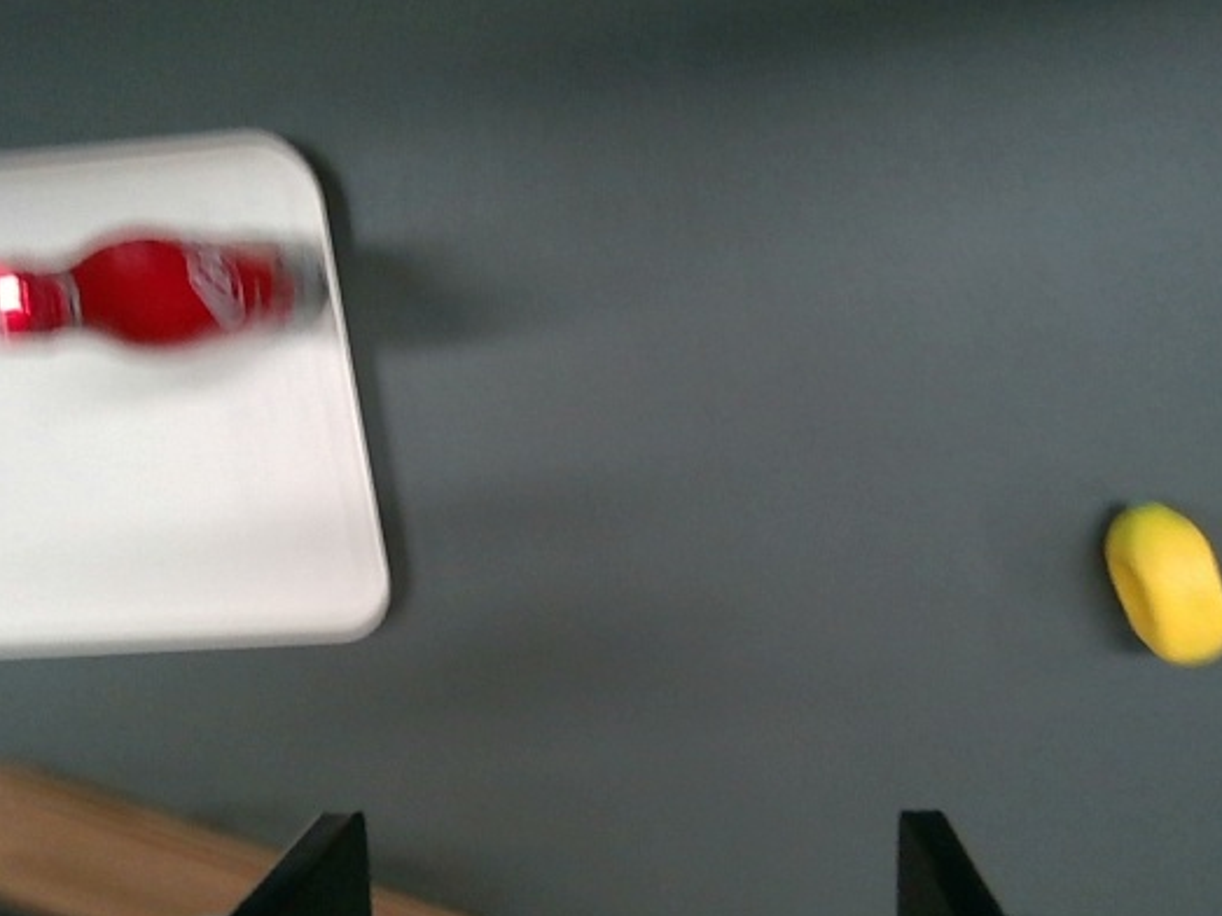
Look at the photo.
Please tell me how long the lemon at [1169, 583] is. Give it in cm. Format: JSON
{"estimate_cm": 8.7}

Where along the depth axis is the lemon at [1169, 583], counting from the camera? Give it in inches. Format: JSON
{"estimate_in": 17.0}

